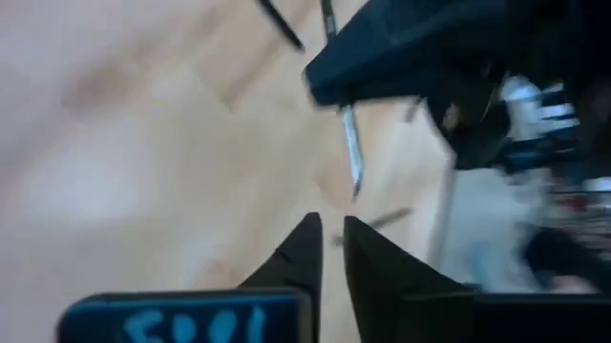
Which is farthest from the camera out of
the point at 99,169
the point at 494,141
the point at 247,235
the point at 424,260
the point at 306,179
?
the point at 424,260

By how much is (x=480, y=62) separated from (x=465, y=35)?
22mm

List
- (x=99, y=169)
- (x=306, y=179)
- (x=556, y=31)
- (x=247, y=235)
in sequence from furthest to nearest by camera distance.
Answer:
(x=306, y=179)
(x=247, y=235)
(x=99, y=169)
(x=556, y=31)

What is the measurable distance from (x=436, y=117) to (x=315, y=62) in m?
0.119

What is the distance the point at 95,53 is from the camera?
0.148 metres

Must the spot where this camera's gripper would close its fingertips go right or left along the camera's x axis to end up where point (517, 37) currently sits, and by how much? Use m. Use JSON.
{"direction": "right", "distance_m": 0.070}

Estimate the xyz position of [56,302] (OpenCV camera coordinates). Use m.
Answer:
(-0.107, 0.055, 0.130)

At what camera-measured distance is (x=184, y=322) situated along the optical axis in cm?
3.6

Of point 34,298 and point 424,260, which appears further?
point 424,260

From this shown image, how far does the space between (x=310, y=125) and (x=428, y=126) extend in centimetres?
24.8

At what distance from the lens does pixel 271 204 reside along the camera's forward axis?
22.0cm

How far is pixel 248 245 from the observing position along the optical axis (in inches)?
7.99

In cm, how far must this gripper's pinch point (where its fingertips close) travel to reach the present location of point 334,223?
16.1

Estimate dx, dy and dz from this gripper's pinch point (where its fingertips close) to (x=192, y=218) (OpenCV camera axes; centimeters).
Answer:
(-7.7, 0.6, 6.7)

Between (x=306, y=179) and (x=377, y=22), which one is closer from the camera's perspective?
(x=377, y=22)

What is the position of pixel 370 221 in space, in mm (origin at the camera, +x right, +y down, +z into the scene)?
(63, 47, 310)

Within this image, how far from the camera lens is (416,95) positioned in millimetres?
140

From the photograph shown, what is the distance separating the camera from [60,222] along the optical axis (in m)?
0.134

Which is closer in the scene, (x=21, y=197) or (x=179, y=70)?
(x=21, y=197)

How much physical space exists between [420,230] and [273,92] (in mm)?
269

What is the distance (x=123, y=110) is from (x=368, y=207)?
226 millimetres

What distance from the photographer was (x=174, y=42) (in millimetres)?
177

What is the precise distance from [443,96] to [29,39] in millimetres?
183

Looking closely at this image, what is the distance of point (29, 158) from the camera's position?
12.8cm

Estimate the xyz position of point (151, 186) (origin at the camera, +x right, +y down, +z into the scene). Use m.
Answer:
(-0.083, 0.006, 0.162)

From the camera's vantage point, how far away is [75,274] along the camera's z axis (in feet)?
0.446

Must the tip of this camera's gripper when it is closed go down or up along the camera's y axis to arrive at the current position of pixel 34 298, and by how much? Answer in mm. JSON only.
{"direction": "down", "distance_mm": 32}
